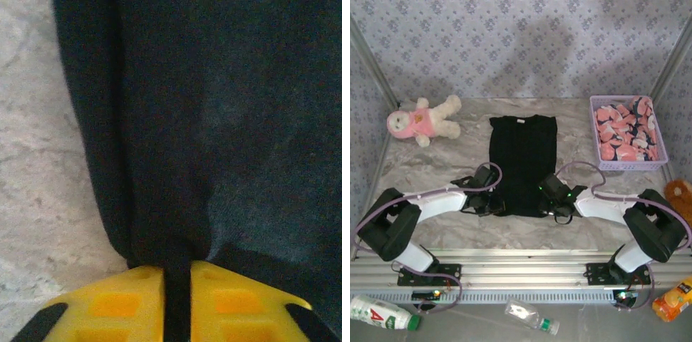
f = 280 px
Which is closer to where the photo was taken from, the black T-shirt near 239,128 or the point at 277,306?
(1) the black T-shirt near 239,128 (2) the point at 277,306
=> (2) the point at 277,306
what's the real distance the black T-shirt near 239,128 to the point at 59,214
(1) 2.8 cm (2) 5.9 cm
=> (2) 5.9 cm
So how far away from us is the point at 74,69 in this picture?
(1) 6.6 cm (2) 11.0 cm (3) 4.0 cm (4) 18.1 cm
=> (1) 6.6 cm
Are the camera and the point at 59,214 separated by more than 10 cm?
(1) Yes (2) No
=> (2) No
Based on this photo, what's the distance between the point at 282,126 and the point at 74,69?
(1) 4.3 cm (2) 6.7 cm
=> (2) 6.7 cm
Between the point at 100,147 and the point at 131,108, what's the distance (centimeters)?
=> 1.3 cm
